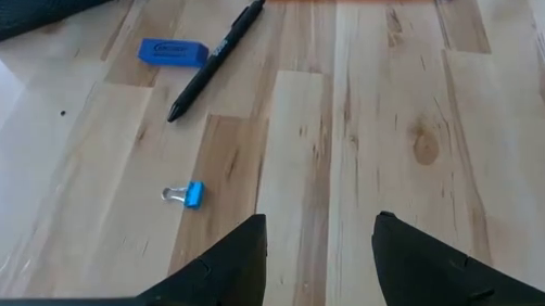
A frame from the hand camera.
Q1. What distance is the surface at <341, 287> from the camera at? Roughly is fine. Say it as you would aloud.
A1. One hundred eighty-six millimetres.

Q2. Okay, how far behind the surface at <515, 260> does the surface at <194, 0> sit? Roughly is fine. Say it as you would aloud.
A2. One hundred twenty millimetres.

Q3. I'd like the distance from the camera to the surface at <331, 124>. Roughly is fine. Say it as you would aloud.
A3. Two hundred forty-four millimetres.

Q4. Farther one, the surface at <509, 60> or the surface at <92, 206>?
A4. The surface at <509, 60>.

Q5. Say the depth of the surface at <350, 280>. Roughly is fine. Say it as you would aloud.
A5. One hundred eighty-eight millimetres.

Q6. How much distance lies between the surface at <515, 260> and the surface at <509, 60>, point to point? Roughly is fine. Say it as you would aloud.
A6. One hundred seventy-one millimetres.

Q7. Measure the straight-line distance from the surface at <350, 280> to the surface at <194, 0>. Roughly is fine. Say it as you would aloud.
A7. Two hundred sixty millimetres.

